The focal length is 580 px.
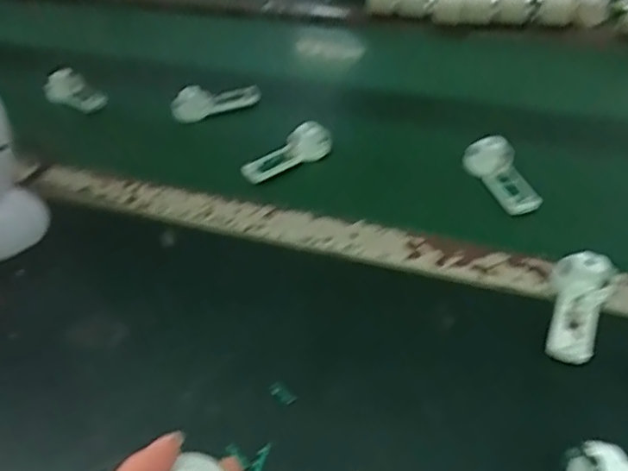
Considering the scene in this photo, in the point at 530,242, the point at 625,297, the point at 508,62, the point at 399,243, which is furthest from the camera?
the point at 508,62

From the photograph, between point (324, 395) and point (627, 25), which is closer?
point (324, 395)

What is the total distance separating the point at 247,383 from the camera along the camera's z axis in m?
0.393

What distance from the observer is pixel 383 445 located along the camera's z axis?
0.362 m

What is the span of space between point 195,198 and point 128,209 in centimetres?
6.1

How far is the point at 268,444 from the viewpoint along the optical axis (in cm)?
36.6

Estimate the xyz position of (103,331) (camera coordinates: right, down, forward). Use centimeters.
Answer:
(-16.1, 7.3, 44.1)

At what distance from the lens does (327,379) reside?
0.395 meters

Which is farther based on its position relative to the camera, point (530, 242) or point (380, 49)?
point (380, 49)

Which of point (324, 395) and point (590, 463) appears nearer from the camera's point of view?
point (590, 463)

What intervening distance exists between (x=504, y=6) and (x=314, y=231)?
0.423 metres

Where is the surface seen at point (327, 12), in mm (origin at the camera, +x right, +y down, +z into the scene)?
(19, -312, 810)

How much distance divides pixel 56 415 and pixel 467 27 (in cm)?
64.8

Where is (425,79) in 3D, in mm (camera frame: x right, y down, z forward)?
(162, -225, 838)

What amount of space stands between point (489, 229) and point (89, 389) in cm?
43.9

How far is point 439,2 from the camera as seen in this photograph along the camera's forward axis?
733mm

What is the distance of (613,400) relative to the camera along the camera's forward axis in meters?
0.369

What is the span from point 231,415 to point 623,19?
658 mm

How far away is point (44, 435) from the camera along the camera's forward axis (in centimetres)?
49.6

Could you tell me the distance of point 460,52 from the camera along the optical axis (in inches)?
31.14

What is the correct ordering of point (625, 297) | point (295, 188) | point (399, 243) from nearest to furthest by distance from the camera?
1. point (625, 297)
2. point (399, 243)
3. point (295, 188)

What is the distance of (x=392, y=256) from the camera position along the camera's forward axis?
47.6cm

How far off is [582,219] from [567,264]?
27.1 centimetres
